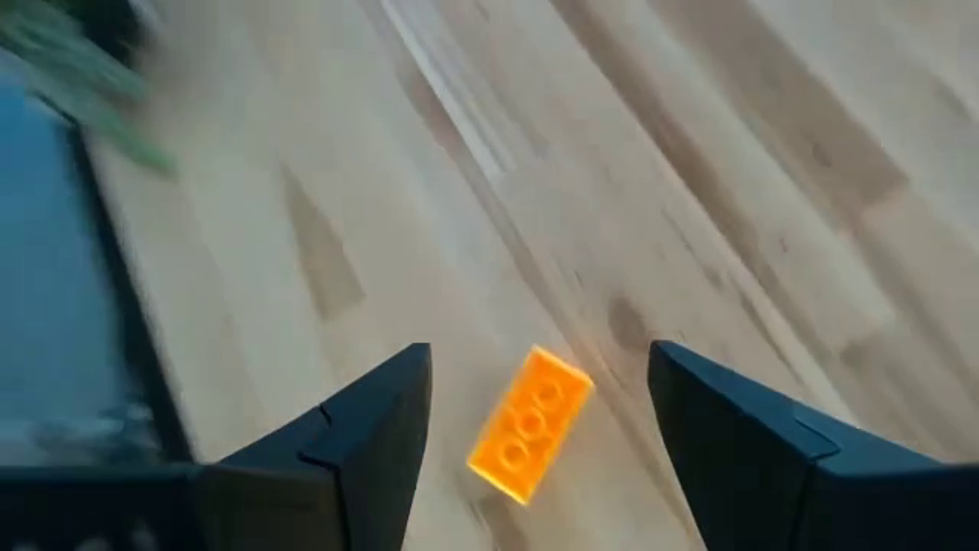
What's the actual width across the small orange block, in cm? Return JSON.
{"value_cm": 3.4}
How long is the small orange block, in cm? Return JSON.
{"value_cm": 6.5}
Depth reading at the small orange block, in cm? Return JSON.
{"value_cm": 23.4}
